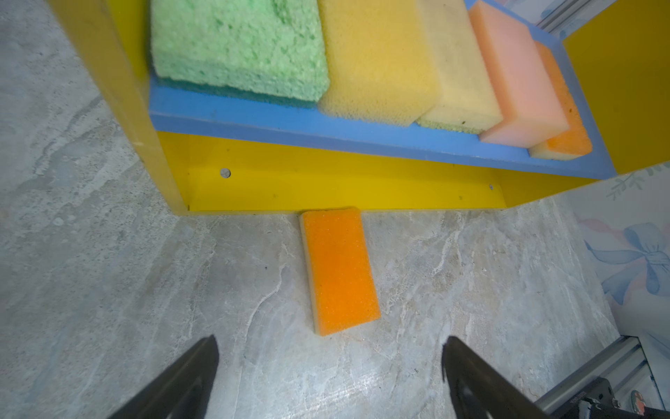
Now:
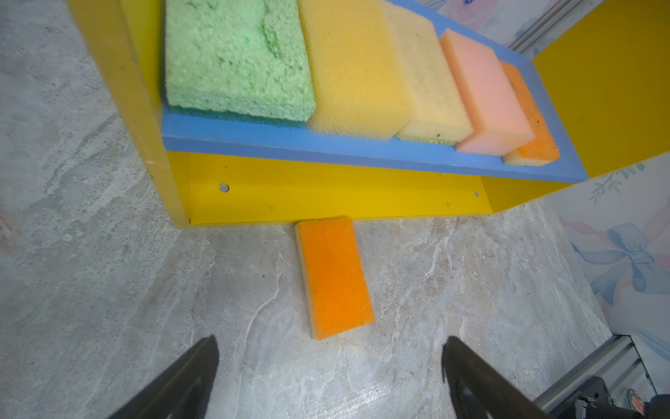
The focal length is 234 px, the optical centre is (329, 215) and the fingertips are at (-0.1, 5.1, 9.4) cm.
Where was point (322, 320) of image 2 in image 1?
[326, 315]
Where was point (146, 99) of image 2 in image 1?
[125, 65]
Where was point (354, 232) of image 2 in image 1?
[361, 224]
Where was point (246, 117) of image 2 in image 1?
[249, 95]
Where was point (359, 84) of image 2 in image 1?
[379, 59]
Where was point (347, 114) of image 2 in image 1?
[365, 93]
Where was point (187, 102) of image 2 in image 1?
[178, 73]
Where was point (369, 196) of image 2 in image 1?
[379, 186]
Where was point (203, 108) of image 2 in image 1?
[198, 82]
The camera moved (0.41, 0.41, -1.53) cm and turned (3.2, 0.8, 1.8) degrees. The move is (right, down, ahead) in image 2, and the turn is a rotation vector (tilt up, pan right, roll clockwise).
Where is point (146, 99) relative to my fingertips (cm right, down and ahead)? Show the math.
Same point in image 1: (125, 65)
Lens distortion: small
With the camera's turn undone = (125, 65) rotated by (-3.2, -0.8, -1.8) degrees = (122, 87)
Disparity in x = 122 - 146 = -24 px
Pixels from centre = 122 - 329 = -207 px
Depth = (focal length · move right - pixels from centre · move ahead) / disparity = (234 · 0.41 - (-207) · (-1.53)) / (-24) = (95.94 - 316.71) / (-24) = -220.77 / (-24) = 9.2 cm
Right of the camera ≈ -7.2 cm
Down from the camera ≈ -4.3 cm
Offset = (right, down, depth) - fingertips = (-7.2, -4.3, 9.2) - (-0.1, 5.1, 9.4) = (-7.1, -9.4, -0.2) cm
Between the fingers? no
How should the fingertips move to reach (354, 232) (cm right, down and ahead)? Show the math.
Same point in image 1: (361, 224)
Lens distortion: small
With the camera's turn undone = (361, 224) rotated by (-3.2, -0.8, -1.8) degrees = (358, 236)
Disparity in x = 358 - 354 = 4 px, too small to triangulate
Depth by eye ≈ 28.4 cm
Right of the camera = (x - centre x) · depth / focal length = (354 - 329) · 28.4 / 234 = 3.0 cm
Down from the camera = (y - centre y) · depth / focal length = (232 - 215) · 28.4 / 234 = 2.1 cm
Offset = (right, down, depth) - fingertips = (3.0, 2.1, 28.4) - (-0.1, 5.1, 9.4) = (3.1, -3.0, 19.0) cm
Between the fingers? no
